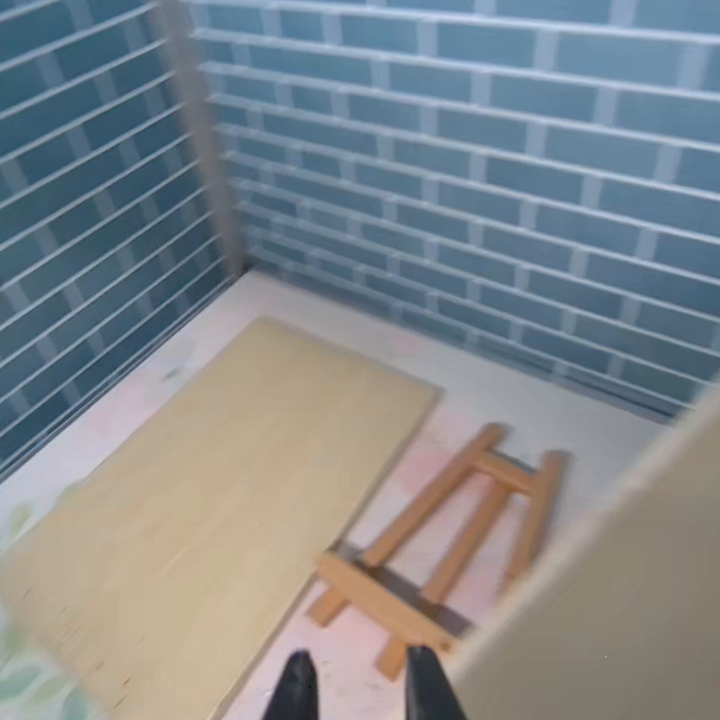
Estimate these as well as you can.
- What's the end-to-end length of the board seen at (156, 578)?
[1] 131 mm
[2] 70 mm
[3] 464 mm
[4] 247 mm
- 3
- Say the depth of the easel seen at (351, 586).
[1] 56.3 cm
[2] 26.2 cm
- 1
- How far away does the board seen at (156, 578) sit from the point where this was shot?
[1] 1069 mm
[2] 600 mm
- 2
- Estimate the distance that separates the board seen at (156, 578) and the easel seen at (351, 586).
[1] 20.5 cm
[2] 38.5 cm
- 1
